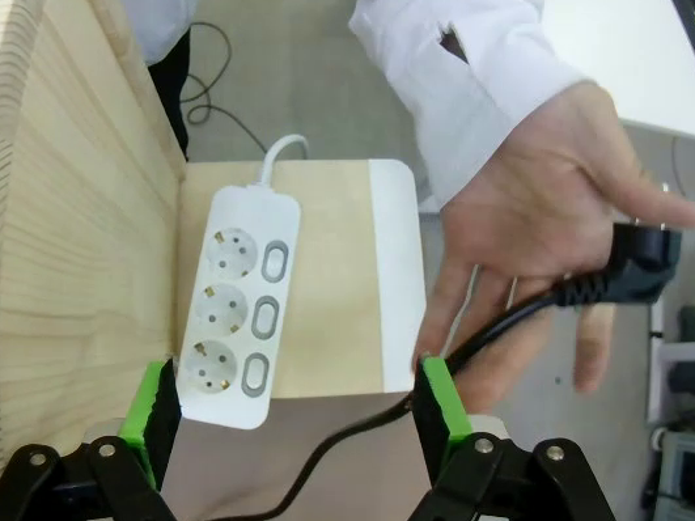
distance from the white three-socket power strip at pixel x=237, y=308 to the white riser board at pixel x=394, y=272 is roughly 134 millimetres
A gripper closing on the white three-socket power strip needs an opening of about 69 millimetres.
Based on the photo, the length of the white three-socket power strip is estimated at 178 millimetres.
